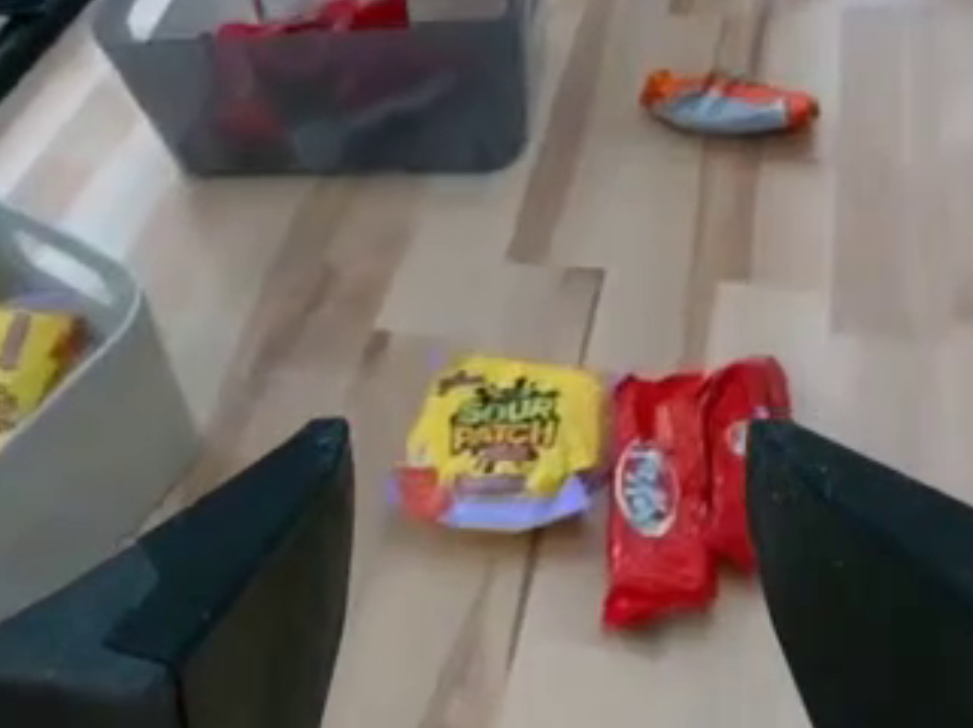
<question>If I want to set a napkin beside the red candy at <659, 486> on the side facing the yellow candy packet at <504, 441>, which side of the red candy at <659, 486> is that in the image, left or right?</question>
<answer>left</answer>
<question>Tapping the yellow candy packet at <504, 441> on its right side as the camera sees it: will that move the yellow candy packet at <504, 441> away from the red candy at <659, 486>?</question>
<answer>yes</answer>
